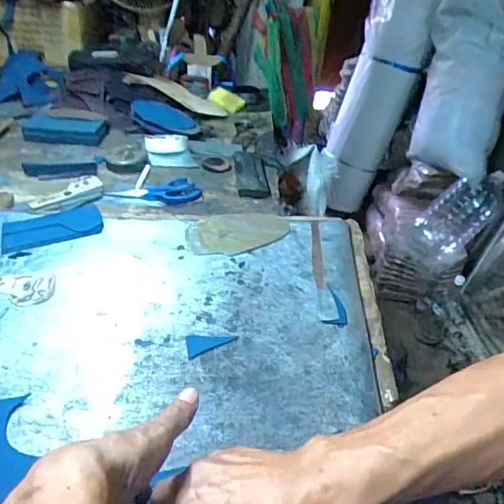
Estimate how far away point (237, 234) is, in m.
0.687
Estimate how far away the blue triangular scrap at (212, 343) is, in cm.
53.1
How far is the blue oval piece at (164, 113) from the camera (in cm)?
108.8
